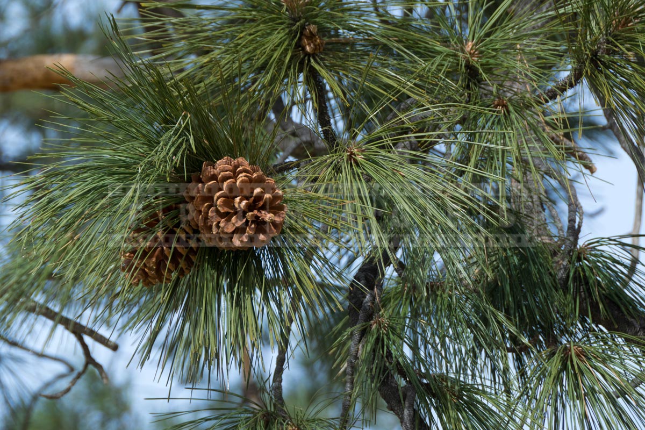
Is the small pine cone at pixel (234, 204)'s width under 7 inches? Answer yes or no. yes
